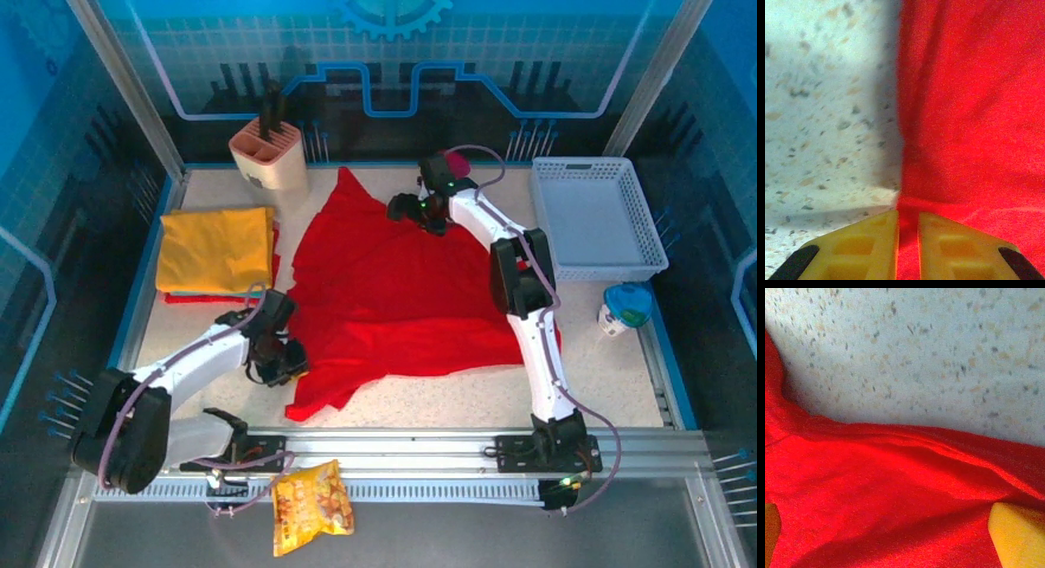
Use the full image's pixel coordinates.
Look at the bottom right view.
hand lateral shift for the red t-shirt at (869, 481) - left: 0.8 cm
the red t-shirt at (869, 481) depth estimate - 12.1 cm
